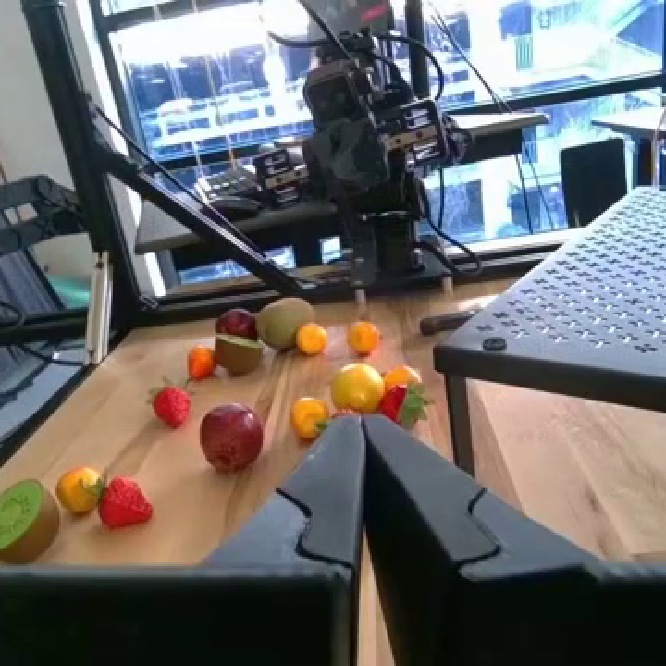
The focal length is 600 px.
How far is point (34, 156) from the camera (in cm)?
351.7
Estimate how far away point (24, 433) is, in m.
0.561
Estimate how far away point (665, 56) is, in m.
3.271
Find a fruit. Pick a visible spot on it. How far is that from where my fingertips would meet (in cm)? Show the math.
Where the fingertips would meet: at (372, 438), depth ≈ 10.9 cm
Fruit: at (232, 428), depth ≈ 42.8 cm
Ahead = object depth - fingertip depth = 42.8 - 10.9 = 31.9 cm
Right of the fingertips ≈ -6.9 cm
Down from the fingertips ≈ 4.7 cm
Straight-line distance = √(ahead² + right² + down²) = √(31.9² + (-6.9)² + 4.7²) = 33.0 cm
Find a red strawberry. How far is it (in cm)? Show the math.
Location: (124, 507)
Edges: (117, 477), (129, 524)
Span in pixels = √((129 - 117)² + (524 - 477)²) = 49 px
Real span ≈ 3.1 cm
Distance = focal length · real span / span in pixels = 600 · 3.1 / 49 = 38.0 cm
